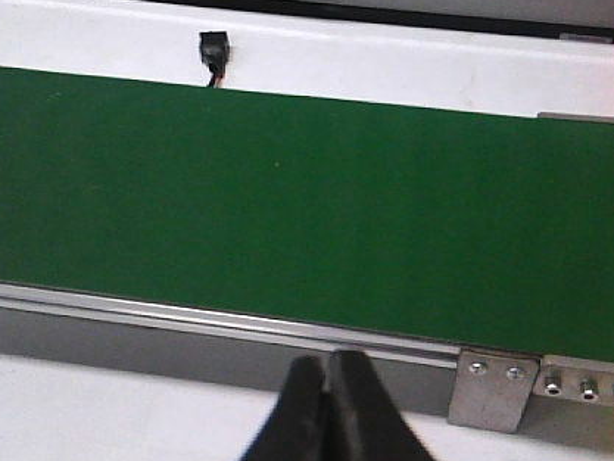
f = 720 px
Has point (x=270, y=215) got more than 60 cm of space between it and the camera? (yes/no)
No
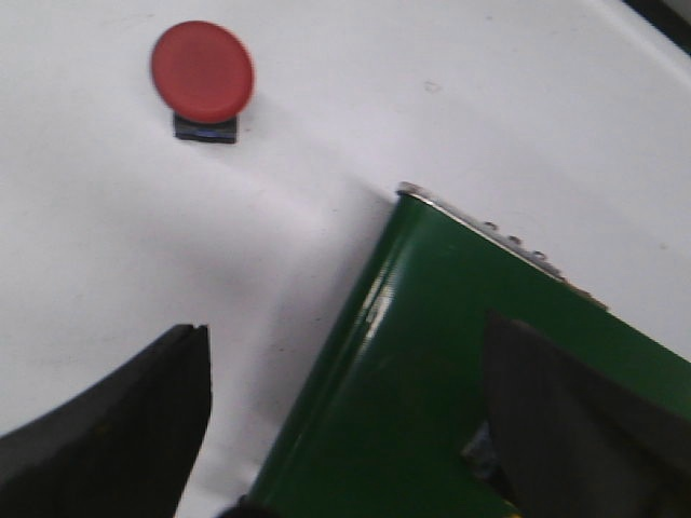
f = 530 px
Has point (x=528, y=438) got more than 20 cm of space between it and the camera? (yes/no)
No
